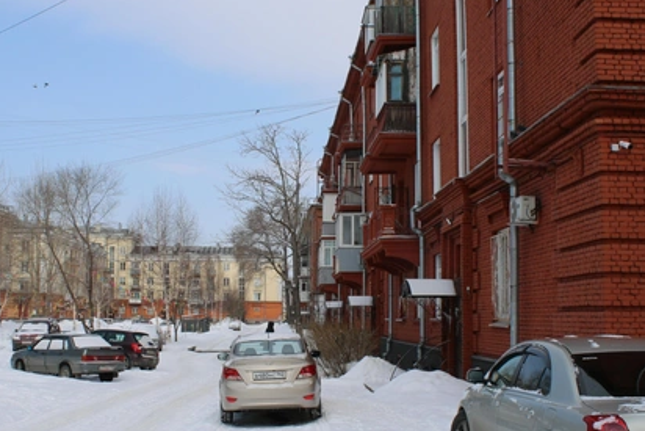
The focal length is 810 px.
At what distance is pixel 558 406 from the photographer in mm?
6007

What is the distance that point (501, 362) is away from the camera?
807cm

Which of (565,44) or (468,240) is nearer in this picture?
(565,44)

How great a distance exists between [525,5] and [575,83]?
2861 millimetres

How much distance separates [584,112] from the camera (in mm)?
10967

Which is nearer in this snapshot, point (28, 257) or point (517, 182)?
point (517, 182)

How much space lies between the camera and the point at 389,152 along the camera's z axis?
24.6 meters

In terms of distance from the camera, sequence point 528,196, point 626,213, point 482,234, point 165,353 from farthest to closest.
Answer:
1. point 165,353
2. point 482,234
3. point 528,196
4. point 626,213

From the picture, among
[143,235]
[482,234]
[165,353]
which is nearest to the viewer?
[482,234]

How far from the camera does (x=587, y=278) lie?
1111 cm

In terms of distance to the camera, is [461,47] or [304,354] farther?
[461,47]

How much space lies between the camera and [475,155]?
1757cm

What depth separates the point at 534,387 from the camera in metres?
6.80

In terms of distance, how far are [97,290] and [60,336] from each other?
44.5m

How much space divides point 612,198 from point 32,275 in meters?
55.1

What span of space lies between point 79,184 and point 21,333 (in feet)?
32.7

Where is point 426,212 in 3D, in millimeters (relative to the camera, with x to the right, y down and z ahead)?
(2802, -77, 22025)

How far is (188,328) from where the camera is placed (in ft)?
237

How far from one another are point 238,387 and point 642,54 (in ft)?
24.7

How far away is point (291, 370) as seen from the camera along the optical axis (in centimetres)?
1272

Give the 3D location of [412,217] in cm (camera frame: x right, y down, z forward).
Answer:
(264, 5, 2398)

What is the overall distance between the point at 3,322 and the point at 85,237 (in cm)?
2348

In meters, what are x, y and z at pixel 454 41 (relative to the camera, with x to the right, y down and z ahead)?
(3.12, -4.10, 19.43)
